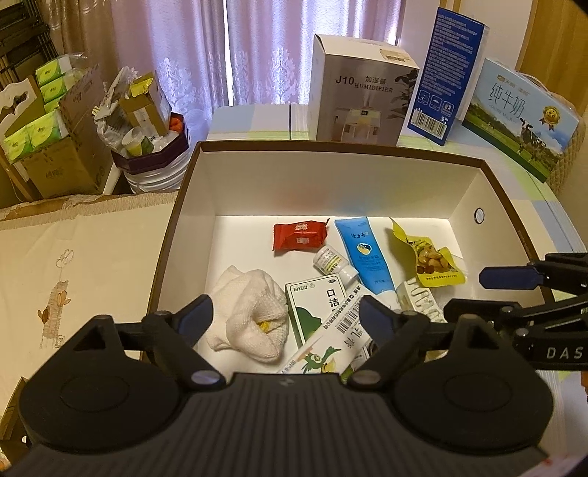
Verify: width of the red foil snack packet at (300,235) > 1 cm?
Yes.

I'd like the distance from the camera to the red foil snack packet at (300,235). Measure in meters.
~0.302 m.

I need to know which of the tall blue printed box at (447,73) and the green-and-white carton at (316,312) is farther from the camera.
The tall blue printed box.

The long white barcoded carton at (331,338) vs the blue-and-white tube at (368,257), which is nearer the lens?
The long white barcoded carton.

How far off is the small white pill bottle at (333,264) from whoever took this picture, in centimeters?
~28.2 cm.

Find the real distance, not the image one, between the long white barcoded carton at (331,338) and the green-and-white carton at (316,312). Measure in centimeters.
~4.2 cm.

